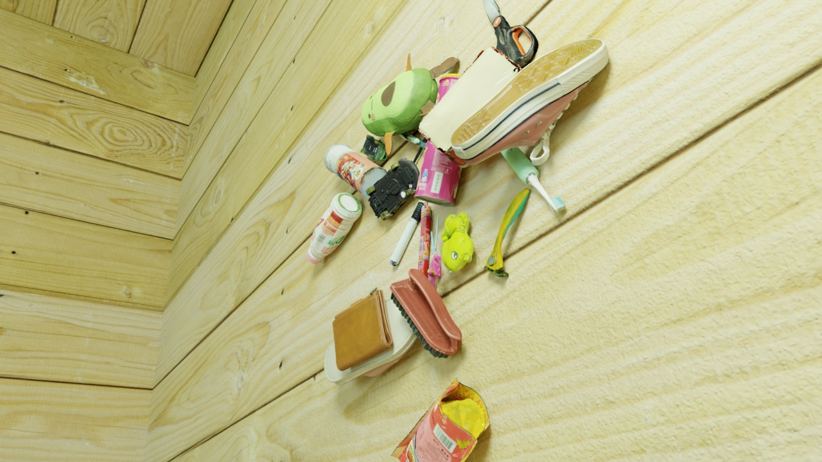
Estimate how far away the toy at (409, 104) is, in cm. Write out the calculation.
Edge pixels: (457, 58), (384, 155)
Actual span across the line of sight ~ 23.3 cm
Apparent span = sqrt((457 - 384)**2 + (155 - 58)**2) = 121 px
Focal length ~ 590 px
Distance from the camera = focal length * actual span / apparent span = 590 * 23.3 / 121 = 113.6 cm
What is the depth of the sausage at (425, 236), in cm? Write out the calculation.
Edge pixels: (427, 204), (424, 275)
Actual span across the line of sight ~ 12.4 cm
Apparent span = sqrt((427 - 424)**2 + (275 - 204)**2) = 71 px
Distance from the camera = focal length * actual span / apparent span = 590 * 12.4 / 71 = 103.0 cm
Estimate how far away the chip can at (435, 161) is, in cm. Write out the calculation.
Edge pixels: (459, 74), (432, 202)
Actual span across the line of sight ~ 21.9 cm
Apparent span = sqrt((459 - 432)**2 + (202 - 74)**2) = 131 px
Distance from the camera = focal length * actual span / apparent span = 590 * 21.9 / 131 = 98.6 cm
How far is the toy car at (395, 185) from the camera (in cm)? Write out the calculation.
Edge pixels: (372, 209), (417, 167)
Actual span across the line of sight ~ 11.6 cm
Apparent span = sqrt((417 - 372)**2 + (209 - 167)**2) = 62 px
Distance from the camera = focal length * actual span / apparent span = 590 * 11.6 / 62 = 110.4 cm
